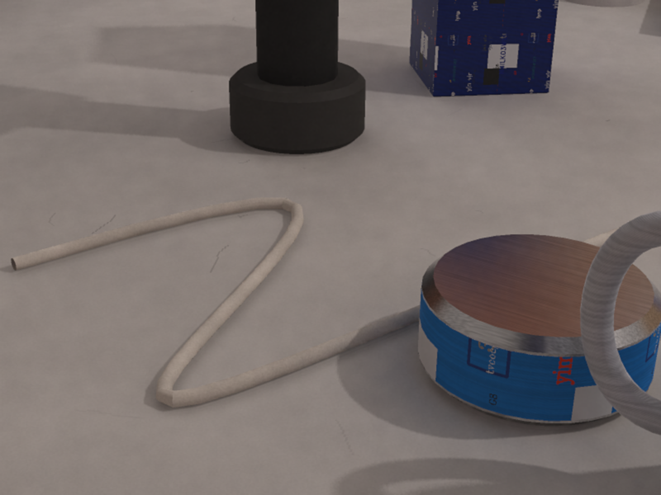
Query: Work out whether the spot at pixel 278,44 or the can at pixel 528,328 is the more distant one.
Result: The spot at pixel 278,44
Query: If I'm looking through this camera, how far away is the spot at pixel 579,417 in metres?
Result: Roughly 0.344 m
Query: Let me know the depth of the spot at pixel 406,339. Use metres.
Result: Roughly 0.399 m
